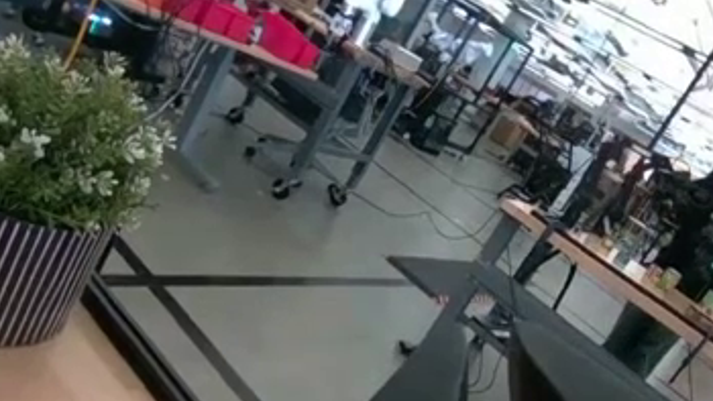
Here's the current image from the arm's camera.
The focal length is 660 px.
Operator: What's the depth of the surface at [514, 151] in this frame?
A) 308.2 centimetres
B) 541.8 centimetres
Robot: B
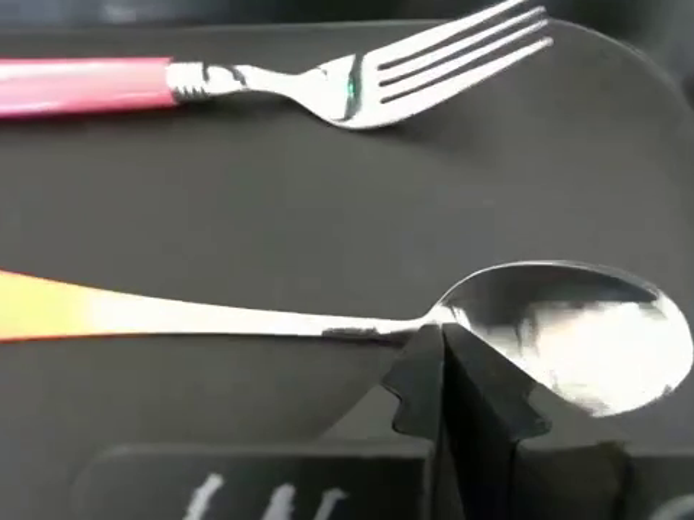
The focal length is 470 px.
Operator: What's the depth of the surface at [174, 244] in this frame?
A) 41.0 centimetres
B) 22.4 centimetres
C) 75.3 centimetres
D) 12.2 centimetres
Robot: D
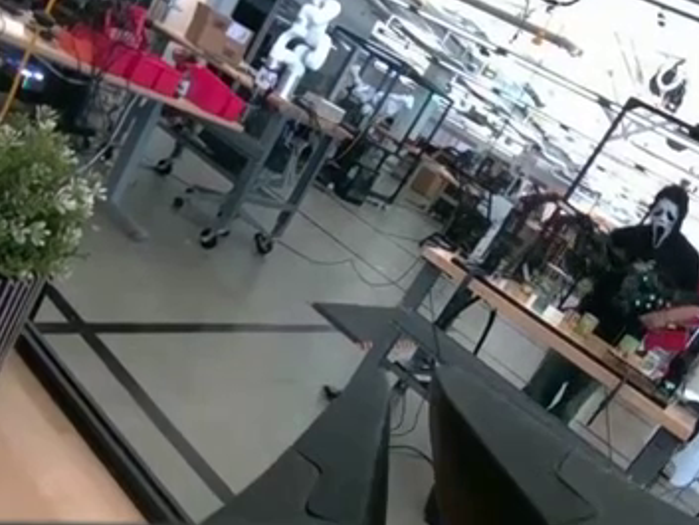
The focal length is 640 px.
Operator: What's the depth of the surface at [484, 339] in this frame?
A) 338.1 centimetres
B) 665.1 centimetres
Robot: A
